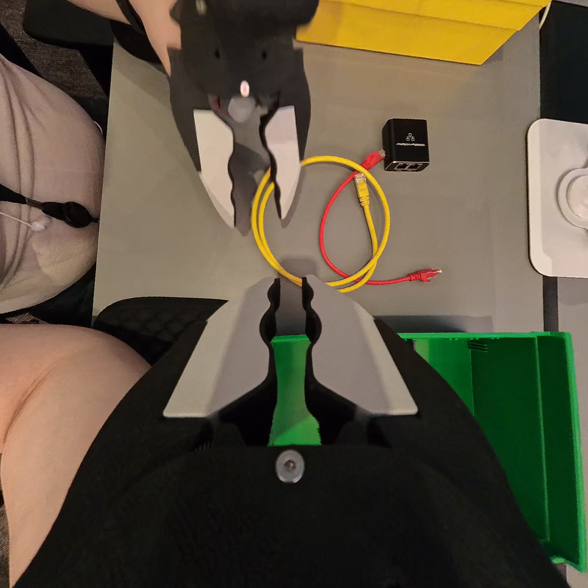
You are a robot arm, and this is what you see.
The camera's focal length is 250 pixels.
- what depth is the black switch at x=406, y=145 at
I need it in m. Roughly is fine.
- 0.31 m.
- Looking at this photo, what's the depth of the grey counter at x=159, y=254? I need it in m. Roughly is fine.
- 0.29 m.
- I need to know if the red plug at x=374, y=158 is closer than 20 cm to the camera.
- No.
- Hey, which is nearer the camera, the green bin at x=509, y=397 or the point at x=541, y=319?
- The green bin at x=509, y=397.
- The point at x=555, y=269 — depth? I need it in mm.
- 345 mm.
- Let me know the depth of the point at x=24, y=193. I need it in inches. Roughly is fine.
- 11 in.
